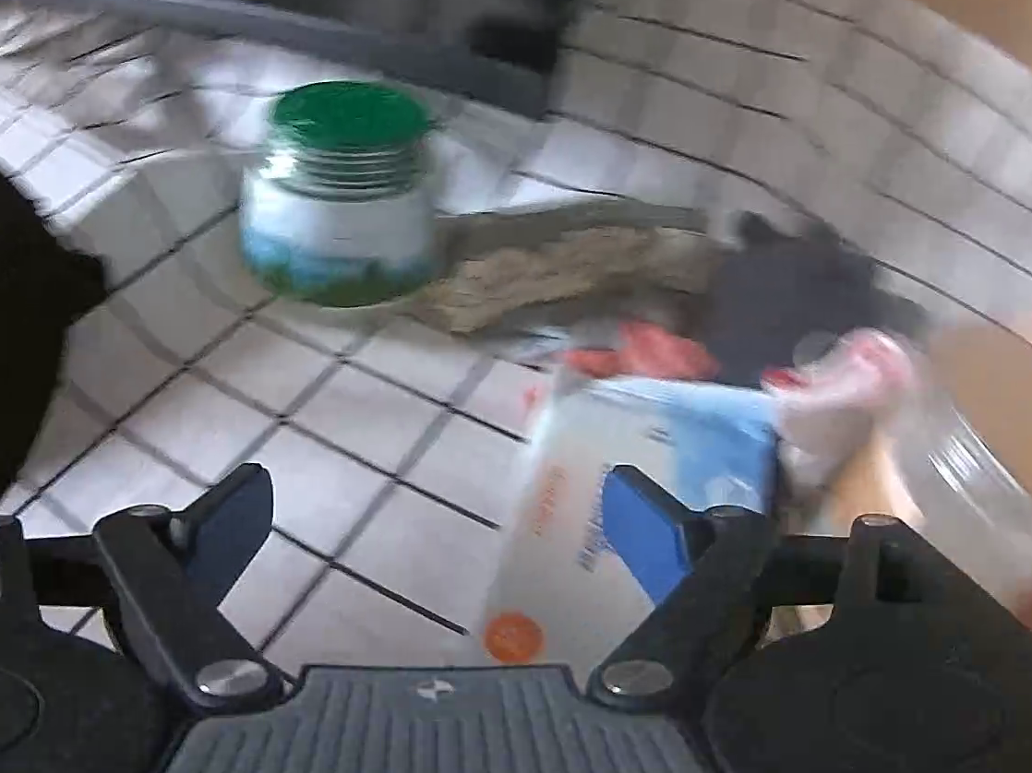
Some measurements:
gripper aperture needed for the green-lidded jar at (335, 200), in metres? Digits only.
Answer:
0.075
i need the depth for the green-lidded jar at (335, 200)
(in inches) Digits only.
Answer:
9.8
